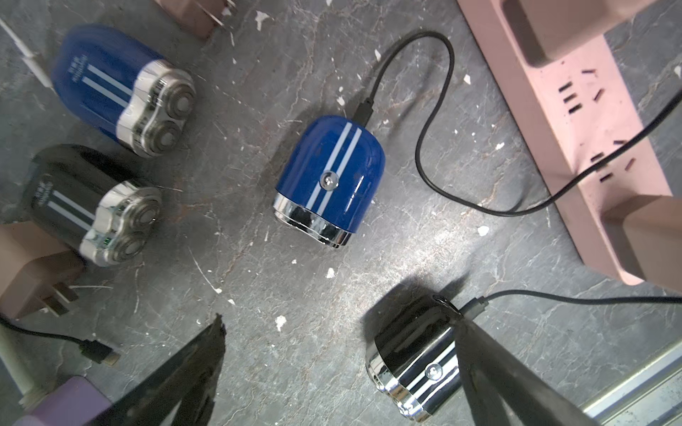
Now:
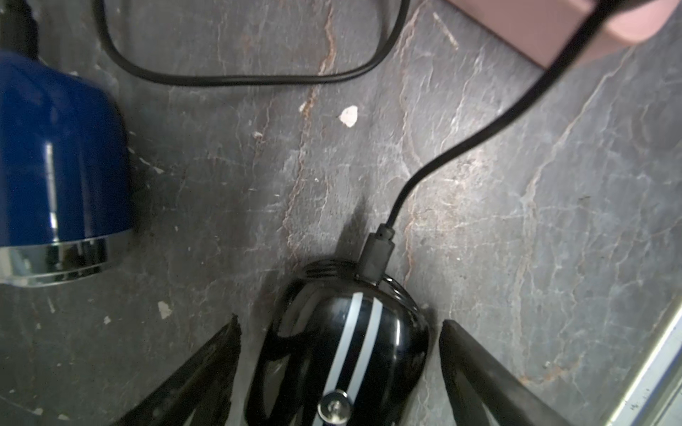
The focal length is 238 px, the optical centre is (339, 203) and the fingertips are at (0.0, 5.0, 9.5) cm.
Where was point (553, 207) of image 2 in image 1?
[554, 327]
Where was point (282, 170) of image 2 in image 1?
[436, 237]
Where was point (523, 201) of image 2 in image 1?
[542, 316]
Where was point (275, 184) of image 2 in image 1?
[429, 242]
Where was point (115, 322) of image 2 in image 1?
[298, 265]
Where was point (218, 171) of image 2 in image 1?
[403, 219]
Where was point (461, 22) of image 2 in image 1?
[557, 218]
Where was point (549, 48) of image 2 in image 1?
[591, 256]
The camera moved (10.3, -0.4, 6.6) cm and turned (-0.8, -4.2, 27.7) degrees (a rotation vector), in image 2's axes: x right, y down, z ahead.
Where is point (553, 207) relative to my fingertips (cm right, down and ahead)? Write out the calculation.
Same point in image 1: (554, 327)
Lens distortion: small, but non-square pixels can throw off triangulation
Depth by eye ~ 9.4 cm
Right of the camera = (x - centre x) * depth / focal length = (553 - 339) * 9.4 / 238 = 8.5 cm
Down from the camera = (y - centre y) * depth / focal length = (207 - 203) * 9.4 / 238 = 0.2 cm
Offset = (right, down, depth) - fingertips = (8.5, 0.2, 9.4) - (0.0, 5.0, 9.5) = (8.5, -4.8, -0.1) cm
If I closed now, would that point be between the fingertips? no
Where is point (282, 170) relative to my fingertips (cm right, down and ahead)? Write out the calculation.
Same point in image 1: (436, 237)
Lens distortion: small
Corrected for the turn = (436, 237) rotated by (0.8, 4.2, -27.7) degrees = (460, 180)
Disparity in x = 460 - 282 = 178 px
Pixels from centre = 460 - 339 = 121 px
Depth = (focal length * move right - pixels from centre * move ahead) / disparity = (238 * 10.3 - 121 * 6.6) / 178 = (2451.4 - 798.6) / 178 = 1652.8 / 178 = 9.3 cm
Right of the camera = (x - centre x) * depth / focal length = (282 - 339) * 9.3 / 238 = -2.2 cm
Down from the camera = (y - centre y) * depth / focal length = (170 - 203) * 9.3 / 238 = -1.3 cm
Offset = (right, down, depth) - fingertips = (-2.2, -1.3, 9.3) - (0.0, 5.0, 9.5) = (-2.2, -6.3, -0.2) cm
If I closed now, would that point be between the fingertips? no
